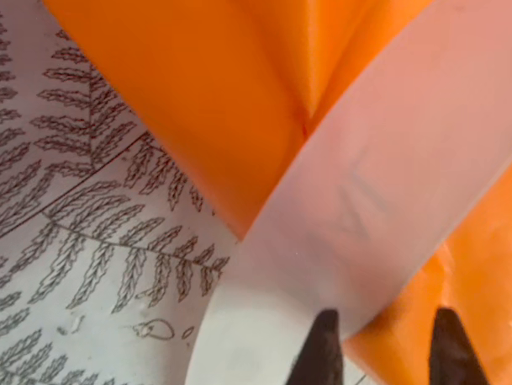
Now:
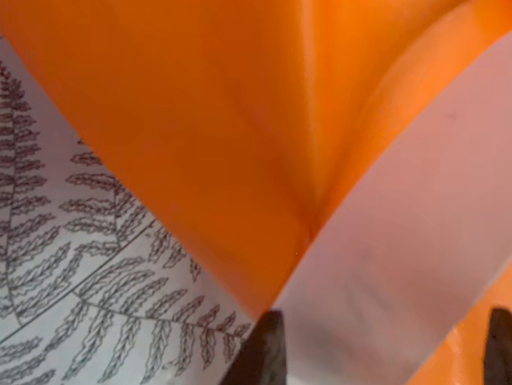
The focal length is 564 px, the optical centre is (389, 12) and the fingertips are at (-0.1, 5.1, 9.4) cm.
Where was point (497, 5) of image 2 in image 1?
out of view
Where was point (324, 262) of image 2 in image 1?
[318, 162]
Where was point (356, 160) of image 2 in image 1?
[354, 60]
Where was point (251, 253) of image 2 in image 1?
[241, 154]
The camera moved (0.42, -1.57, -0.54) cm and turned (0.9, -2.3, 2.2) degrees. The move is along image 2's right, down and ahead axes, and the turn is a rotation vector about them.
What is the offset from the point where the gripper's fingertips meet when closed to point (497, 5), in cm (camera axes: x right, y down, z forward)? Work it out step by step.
Same point in image 1: out of view, so can't triangulate
Depth ≈ 11.0 cm
Right of the camera = (x − centre x) × depth / focal length = (497 − 389) × 11.0 / 564 = 2.1 cm
Down from the camera = (y − centre y) × depth / focal length = (5 − 12) × 11.0 / 564 = -0.1 cm
Offset = (right, down, depth) − fingertips = (2.1, -0.1, 11.0) − (-0.1, 5.1, 9.4) = (2.2, -5.2, 1.6) cm
Between the fingers? no
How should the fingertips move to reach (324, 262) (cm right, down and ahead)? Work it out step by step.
Same point in image 1: (318, 162)
Lens distortion: small, but non-square pixels can throw off triangulation
Depth ≈ 9.4 cm
Right of the camera ≈ -1.1 cm
Down from the camera ≈ 3.8 cm
Offset = (right, down, depth) − fingertips = (-1.1, 3.8, 9.4) − (-0.1, 5.1, 9.4) = (-1.0, -1.3, 0.0) cm
Between the fingers? maybe
